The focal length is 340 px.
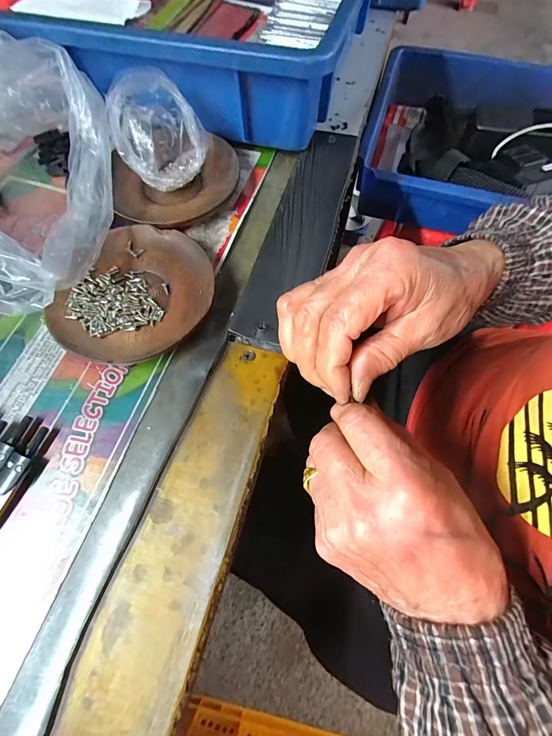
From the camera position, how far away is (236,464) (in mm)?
202

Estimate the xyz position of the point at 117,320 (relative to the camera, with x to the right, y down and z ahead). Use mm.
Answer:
(-111, -33, 235)

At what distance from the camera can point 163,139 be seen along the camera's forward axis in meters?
0.29

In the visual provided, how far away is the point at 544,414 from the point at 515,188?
1.183 feet

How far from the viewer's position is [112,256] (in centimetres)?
25.7

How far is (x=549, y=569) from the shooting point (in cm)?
17.8

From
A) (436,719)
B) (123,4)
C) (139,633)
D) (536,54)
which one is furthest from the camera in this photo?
(536,54)

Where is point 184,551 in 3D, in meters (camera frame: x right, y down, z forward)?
(-0.051, 0.102, 0.187)

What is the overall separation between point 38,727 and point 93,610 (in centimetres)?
4.6

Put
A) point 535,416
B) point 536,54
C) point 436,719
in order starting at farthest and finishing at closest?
point 536,54 > point 535,416 > point 436,719

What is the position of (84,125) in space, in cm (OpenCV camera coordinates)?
(-15.8, -20.0, 27.6)

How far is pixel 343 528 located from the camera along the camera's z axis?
14.9 centimetres

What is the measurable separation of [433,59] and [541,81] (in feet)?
0.52

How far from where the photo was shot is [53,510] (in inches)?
7.67

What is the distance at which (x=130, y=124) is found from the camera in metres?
0.27

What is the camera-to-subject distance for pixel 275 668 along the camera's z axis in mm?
668

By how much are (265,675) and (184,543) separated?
27.62 inches

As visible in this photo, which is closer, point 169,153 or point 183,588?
point 183,588

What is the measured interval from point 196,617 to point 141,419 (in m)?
0.11

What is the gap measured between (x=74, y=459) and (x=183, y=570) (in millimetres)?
95

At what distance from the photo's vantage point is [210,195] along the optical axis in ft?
0.93

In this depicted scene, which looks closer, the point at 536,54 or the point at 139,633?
the point at 139,633

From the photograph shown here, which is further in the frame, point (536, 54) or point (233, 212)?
point (536, 54)
